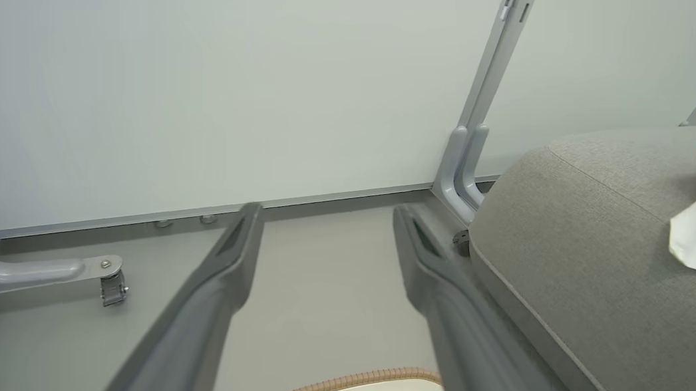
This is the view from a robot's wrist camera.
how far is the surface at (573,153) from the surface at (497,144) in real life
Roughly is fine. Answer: about 383 millimetres
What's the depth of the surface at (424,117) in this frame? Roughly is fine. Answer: about 724 millimetres
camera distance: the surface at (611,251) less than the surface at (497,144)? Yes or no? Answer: yes
